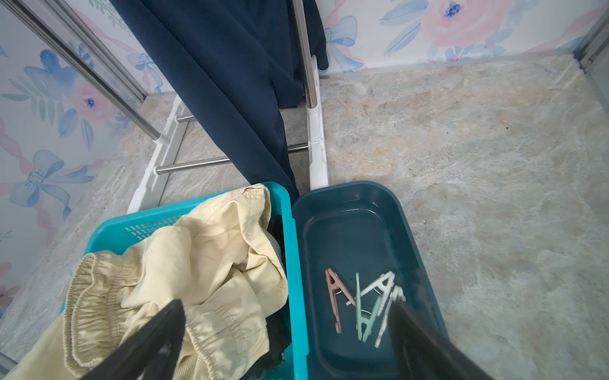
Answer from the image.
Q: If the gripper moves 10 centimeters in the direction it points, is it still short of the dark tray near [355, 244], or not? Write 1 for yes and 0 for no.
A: 1
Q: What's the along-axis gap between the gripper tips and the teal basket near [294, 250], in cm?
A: 14.4 centimeters.
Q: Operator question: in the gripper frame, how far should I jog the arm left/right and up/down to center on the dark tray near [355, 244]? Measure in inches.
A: Right: 4.1 inches, down: 5.6 inches.
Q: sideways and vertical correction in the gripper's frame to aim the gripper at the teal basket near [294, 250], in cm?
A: Right: 0.1 centimeters, down: 9.4 centimeters.
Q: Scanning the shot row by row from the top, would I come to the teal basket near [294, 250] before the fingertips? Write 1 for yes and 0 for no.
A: 1.
